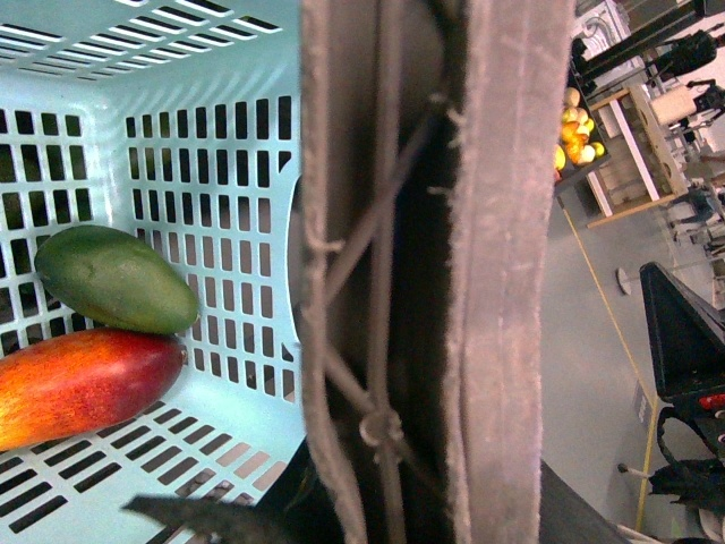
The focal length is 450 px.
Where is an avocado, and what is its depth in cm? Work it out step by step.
Pixel: (96, 269)
Opposite edges: (96, 320), (142, 242)
Apparent size = sqrt((142 - 96)^2 + (320 - 242)^2) = 91 px
True size ≈ 5.5 cm
Depth = focal length * true size / apparent size = 450 * 5.5 / 91 = 27.2 cm
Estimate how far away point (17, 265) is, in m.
0.27
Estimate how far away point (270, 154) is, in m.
0.26
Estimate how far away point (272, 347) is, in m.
0.30
